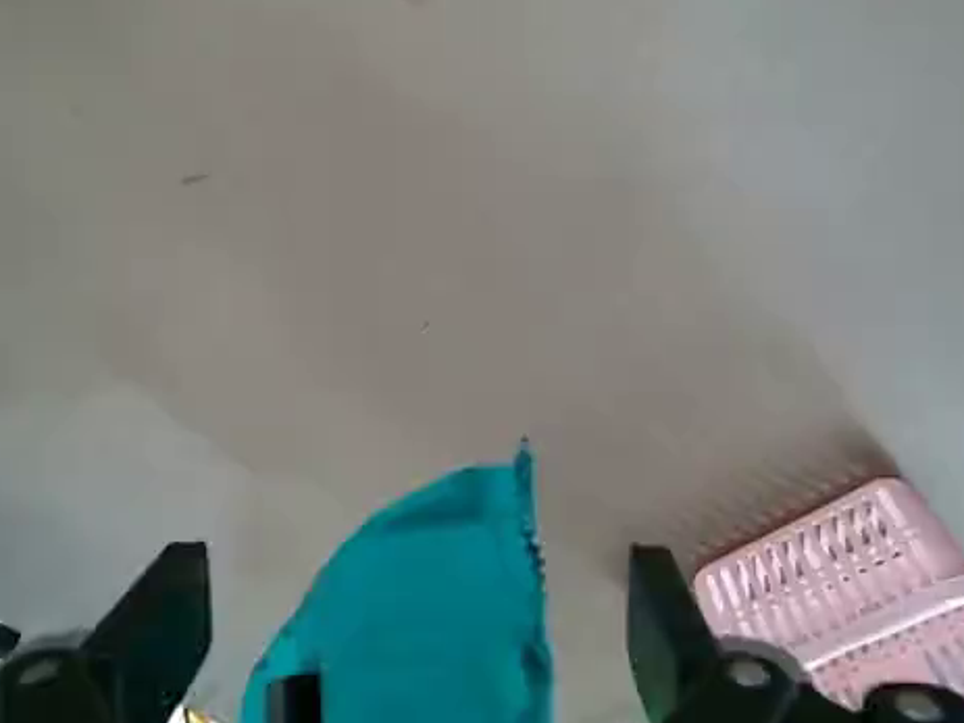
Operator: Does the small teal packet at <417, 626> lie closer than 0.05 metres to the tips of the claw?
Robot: yep
